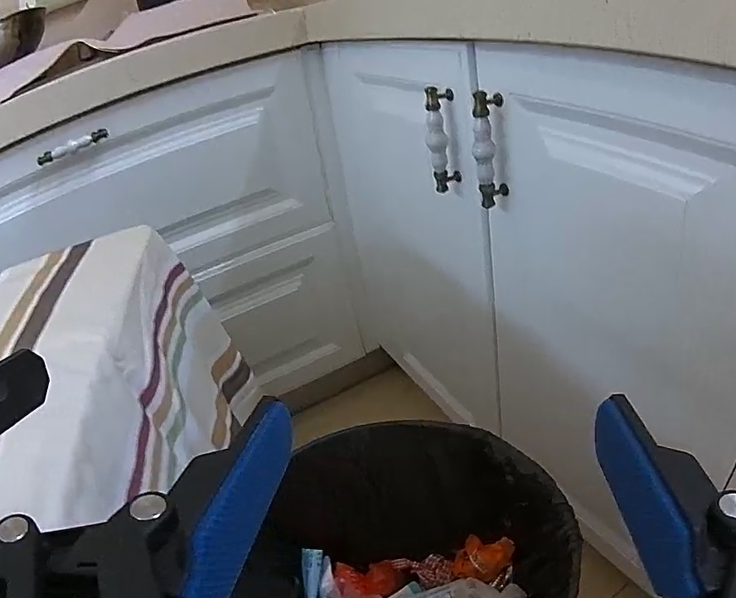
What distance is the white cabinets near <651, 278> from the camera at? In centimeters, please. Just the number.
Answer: 35.6
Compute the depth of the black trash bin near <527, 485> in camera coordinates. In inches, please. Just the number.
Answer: 14.4
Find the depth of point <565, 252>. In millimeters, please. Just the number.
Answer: 440
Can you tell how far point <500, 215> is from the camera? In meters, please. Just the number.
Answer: 0.513
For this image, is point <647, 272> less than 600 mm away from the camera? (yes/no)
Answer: Yes
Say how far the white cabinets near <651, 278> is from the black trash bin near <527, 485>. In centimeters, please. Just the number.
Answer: 19.1
